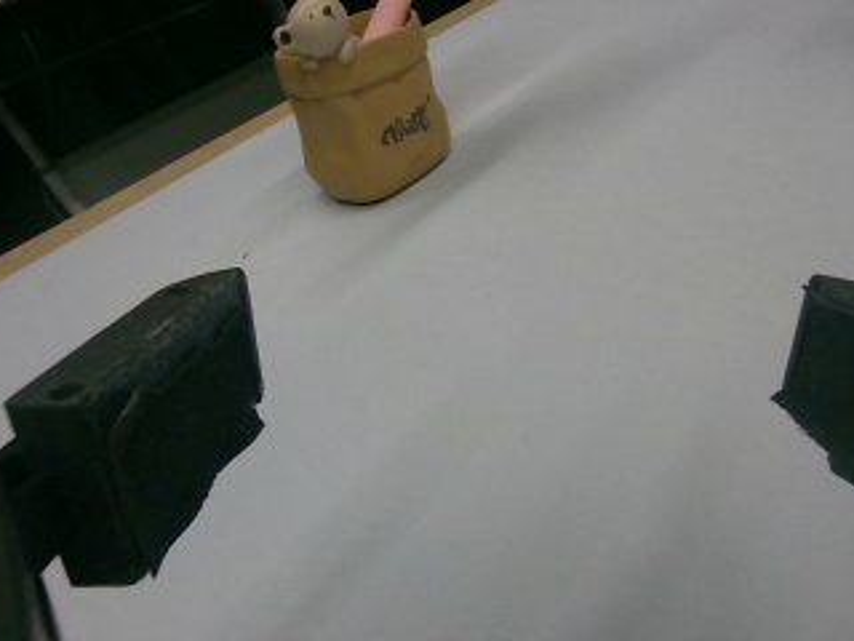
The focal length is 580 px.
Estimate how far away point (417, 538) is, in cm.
16.5
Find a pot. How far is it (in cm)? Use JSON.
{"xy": [369, 113], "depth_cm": 28.7}
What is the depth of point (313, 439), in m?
0.201
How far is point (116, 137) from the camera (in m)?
1.503
